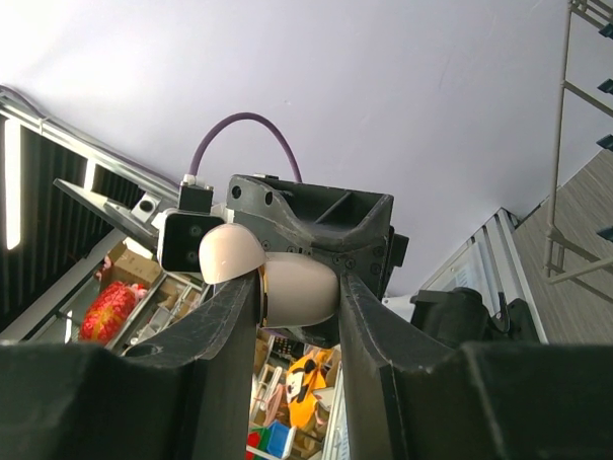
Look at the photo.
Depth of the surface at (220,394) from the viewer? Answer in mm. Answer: ~82mm.
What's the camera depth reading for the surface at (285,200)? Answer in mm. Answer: ~209mm.
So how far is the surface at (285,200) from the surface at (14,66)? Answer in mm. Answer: ~807mm.
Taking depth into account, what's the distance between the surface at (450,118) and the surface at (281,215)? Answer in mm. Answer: ~501mm.
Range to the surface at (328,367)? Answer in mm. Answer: ~2735mm.
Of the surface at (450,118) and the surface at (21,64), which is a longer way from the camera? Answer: The surface at (21,64).
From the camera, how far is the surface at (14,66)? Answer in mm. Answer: ~738mm.
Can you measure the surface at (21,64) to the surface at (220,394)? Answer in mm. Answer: ~894mm.
